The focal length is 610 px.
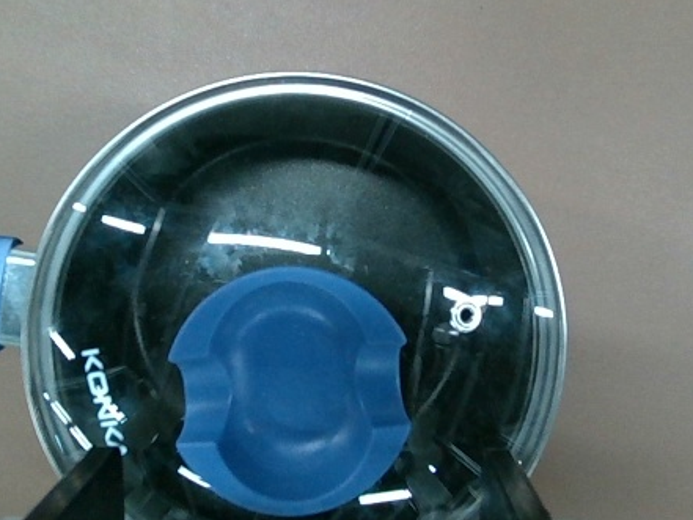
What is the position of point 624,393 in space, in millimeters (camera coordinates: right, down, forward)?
(133, 64, 294)

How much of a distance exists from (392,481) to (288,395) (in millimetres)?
89

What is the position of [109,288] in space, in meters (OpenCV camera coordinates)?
(-0.082, 0.010, 0.211)

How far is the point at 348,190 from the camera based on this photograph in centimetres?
21.6

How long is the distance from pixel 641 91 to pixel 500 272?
0.465 feet

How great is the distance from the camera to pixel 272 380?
0.482 feet

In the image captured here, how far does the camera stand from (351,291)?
14.6 cm

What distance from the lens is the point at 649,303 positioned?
0.29 m

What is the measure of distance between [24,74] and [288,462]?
0.723 ft

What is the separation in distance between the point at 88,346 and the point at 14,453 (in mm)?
115

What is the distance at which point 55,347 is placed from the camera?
7.91 inches

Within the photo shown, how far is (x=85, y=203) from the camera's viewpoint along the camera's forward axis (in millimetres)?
195

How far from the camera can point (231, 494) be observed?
0.14 m

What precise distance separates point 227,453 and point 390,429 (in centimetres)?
3.8

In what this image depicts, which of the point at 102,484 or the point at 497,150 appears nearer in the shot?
the point at 102,484

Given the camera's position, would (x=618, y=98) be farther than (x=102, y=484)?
Yes

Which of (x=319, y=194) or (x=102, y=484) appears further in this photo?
(x=319, y=194)

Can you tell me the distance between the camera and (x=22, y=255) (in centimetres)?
19.7

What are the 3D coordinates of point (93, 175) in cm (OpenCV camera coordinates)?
(-8.1, -2.7, 19.4)

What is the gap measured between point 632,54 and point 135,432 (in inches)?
10.55

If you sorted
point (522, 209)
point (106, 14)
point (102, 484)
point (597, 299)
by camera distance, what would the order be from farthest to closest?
1. point (597, 299)
2. point (106, 14)
3. point (522, 209)
4. point (102, 484)

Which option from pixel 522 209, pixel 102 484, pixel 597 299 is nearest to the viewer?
pixel 102 484

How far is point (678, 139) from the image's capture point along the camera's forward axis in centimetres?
28.4
